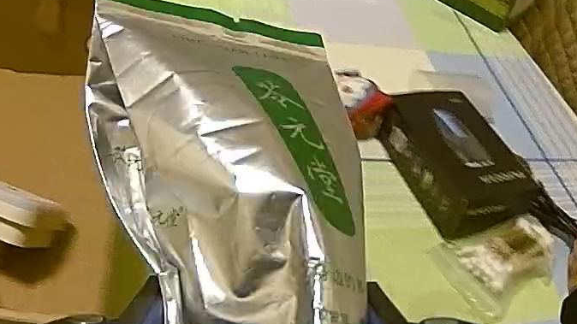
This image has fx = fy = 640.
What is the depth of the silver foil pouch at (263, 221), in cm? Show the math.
Actual size ≈ 5.2 cm
Edges: (130, 236), (363, 211)
Size in pixels = √((363 − 130)² + (236 − 211)²) = 234 px
Depth = focal length × actual size ÷ size in pixels = 640 × 5.2 ÷ 234 = 14.2 cm
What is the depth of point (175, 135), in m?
0.15
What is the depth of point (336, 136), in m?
0.16
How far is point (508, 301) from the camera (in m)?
0.43
